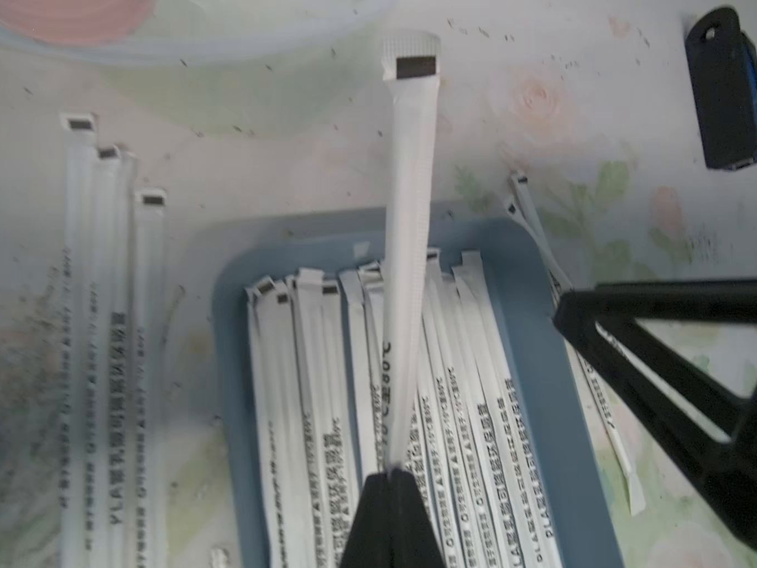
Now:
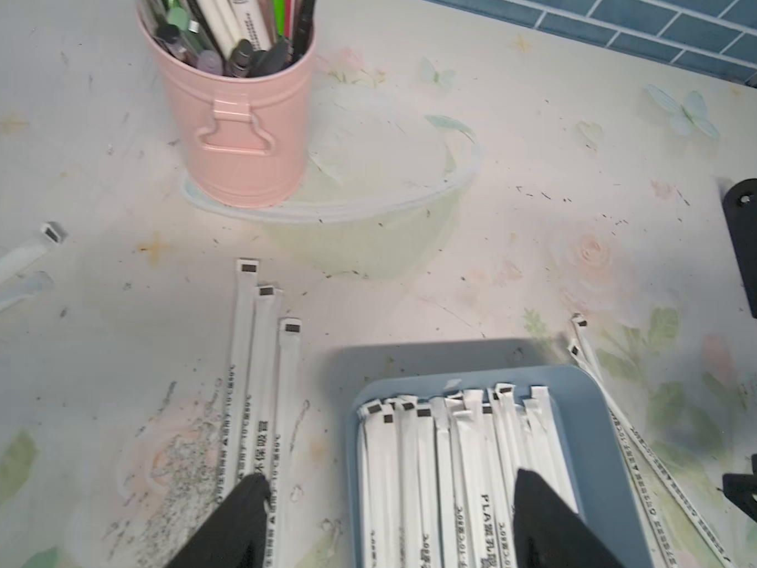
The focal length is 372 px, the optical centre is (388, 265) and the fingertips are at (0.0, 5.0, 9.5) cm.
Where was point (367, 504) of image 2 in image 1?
[261, 394]
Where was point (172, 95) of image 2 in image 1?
out of view
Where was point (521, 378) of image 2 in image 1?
[449, 240]
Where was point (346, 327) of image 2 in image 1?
[229, 196]
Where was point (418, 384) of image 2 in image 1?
[317, 251]
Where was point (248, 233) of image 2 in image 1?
[76, 81]
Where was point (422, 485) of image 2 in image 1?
[330, 368]
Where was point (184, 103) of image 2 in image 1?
out of view
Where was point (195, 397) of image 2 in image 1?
[20, 292]
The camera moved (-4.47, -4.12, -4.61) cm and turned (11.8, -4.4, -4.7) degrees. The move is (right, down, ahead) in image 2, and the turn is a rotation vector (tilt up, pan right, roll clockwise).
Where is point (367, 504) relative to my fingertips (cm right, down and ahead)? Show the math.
Same point in image 1: (261, 394)
Lens distortion: small
With the camera's turn undone = (261, 394) rotated by (-11.8, 4.4, 4.7) degrees = (268, 472)
Disparity in x = 268 − 367 = -99 px
Pixels from centre = 268 − 388 = -120 px
Depth = (focal length × move right − pixels from centre × move ahead) ÷ disparity = (372 × (-4.47) − (-120) × (-4.61)) ÷ (-99) = (-1662.84 − 553.2) ÷ (-99) = -2216.04 ÷ (-99) = 22.4 cm
Right of the camera ≈ -1.2 cm
Down from the camera ≈ 13.4 cm
Offset = (right, down, depth) − fingertips = (-1.2, 13.4, 22.4) − (0.0, 5.0, 9.5) = (-1.2, 8.4, 12.9) cm
Between the fingers? no
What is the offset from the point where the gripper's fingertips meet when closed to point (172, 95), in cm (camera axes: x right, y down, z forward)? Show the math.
Same point in image 1: out of view, so can't triangulate
Estimated depth ≈ 21.4 cm
Right of the camera ≈ -12.4 cm
Down from the camera ≈ -9.2 cm
Offset = (right, down, depth) − fingertips = (-12.4, -9.2, 21.4) − (0.0, 5.0, 9.5) = (-12.4, -14.2, 11.9) cm
Between the fingers? no
